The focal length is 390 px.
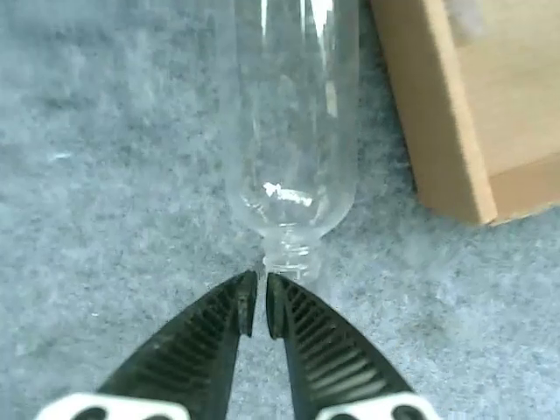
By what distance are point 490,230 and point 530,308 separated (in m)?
0.04

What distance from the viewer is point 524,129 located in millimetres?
151

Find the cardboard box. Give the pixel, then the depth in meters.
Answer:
[455, 115], 0.105 meters

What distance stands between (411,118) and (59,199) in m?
0.12

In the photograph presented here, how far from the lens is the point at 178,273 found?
14.7 centimetres

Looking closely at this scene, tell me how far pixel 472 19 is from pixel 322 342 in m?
0.12

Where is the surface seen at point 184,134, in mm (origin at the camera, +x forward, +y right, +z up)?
(139, -37, 27)

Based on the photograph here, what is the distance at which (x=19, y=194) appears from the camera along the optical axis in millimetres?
137

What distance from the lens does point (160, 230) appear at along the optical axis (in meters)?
0.14

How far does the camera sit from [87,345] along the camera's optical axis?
148 millimetres

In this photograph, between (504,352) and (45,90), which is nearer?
(45,90)

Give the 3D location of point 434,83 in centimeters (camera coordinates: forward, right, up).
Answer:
(10.9, 4.0, 3.5)

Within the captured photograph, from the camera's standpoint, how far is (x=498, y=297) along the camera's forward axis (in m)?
0.16

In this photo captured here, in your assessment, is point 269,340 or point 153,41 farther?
point 269,340

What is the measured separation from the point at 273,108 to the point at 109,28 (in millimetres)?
59

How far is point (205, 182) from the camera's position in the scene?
143mm

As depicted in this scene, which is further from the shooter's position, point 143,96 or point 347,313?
point 347,313

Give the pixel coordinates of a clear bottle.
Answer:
(293, 131)

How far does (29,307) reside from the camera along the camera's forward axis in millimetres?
144
